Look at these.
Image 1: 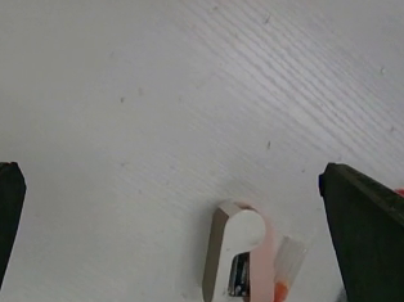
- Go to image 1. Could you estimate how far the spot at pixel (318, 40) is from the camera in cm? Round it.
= 32
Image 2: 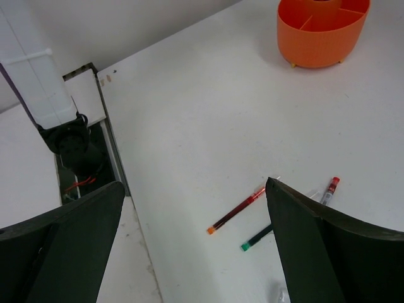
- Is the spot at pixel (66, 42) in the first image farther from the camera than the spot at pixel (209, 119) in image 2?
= No.
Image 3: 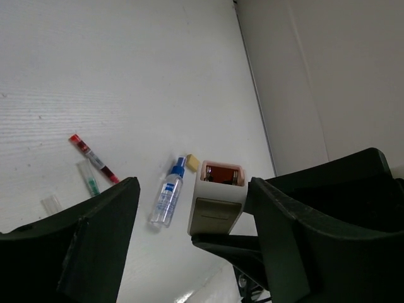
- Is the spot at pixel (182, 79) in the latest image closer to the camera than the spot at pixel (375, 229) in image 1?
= No.
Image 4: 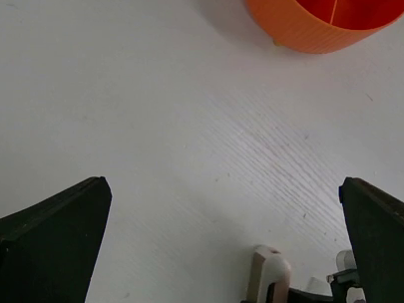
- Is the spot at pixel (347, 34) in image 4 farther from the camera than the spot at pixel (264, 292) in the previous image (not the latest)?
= No.
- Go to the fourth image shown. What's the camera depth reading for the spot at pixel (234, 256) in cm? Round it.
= 37
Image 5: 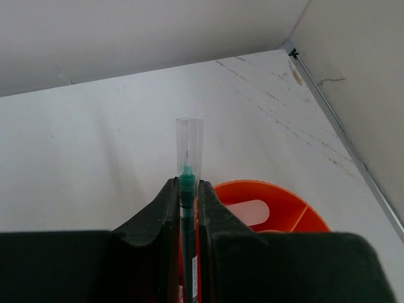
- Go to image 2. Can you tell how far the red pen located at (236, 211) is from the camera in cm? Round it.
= 38
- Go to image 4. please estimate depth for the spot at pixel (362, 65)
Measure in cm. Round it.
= 41
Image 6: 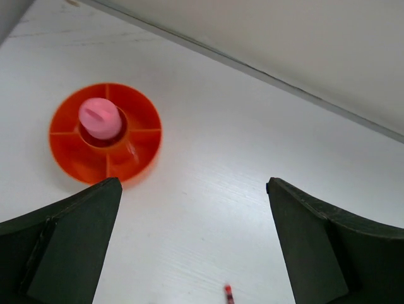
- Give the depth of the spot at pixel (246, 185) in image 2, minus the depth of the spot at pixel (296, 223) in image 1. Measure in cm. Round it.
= 6
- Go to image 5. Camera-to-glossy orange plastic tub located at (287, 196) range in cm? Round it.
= 21
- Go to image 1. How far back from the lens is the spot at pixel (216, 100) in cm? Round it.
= 32
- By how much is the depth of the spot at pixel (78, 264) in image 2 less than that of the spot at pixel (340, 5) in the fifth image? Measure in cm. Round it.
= 27
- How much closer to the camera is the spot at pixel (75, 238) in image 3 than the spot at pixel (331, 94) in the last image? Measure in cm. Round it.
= 44
